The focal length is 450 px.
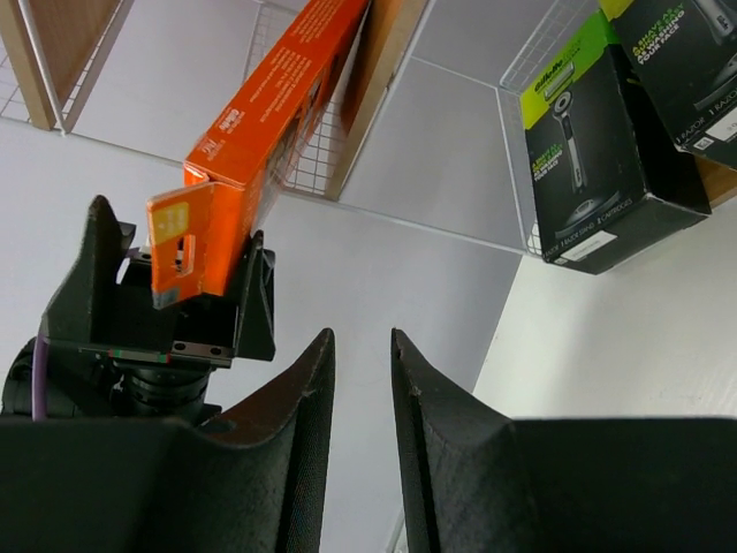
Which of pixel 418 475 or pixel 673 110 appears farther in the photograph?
pixel 673 110

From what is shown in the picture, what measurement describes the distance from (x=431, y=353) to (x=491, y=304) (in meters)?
0.096

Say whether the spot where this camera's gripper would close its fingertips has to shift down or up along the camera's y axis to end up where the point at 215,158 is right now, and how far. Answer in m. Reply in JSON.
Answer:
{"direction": "up", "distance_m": 0.066}

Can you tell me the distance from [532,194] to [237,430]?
0.366m

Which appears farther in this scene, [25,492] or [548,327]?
[548,327]

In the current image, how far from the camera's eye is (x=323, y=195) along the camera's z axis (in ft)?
1.006

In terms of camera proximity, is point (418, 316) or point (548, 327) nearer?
point (548, 327)

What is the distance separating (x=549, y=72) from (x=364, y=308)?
12.08 inches

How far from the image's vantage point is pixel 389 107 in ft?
1.536

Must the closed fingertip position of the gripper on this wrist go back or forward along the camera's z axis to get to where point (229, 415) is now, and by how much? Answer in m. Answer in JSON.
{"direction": "back", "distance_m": 0.068}

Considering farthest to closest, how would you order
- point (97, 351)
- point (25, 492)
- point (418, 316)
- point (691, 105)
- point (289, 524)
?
point (418, 316), point (691, 105), point (97, 351), point (289, 524), point (25, 492)

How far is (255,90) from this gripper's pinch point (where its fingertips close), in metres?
0.118

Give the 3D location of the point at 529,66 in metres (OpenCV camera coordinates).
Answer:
(0.153, -0.199, 0.420)

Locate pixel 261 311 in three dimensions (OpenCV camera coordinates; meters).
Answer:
(-0.055, 0.018, 0.236)

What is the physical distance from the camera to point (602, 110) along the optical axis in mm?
322

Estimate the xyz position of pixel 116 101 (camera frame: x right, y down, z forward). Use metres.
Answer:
(-0.232, -0.163, 0.414)

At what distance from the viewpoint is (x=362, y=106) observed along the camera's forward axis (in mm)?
237

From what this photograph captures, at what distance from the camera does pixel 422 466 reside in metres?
0.076

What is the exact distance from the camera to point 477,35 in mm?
453

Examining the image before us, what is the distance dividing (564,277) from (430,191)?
0.170 metres

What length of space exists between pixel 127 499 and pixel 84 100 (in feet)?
1.043

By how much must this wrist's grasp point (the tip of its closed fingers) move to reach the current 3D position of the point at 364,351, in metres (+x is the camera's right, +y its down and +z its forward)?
(-0.001, 0.070, 0.406)

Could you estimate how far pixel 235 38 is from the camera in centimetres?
41.8

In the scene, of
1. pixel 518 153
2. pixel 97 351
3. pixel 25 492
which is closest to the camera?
pixel 25 492

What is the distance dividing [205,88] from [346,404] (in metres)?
0.394

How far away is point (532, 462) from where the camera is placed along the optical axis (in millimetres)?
35

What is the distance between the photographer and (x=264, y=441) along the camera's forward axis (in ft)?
0.200
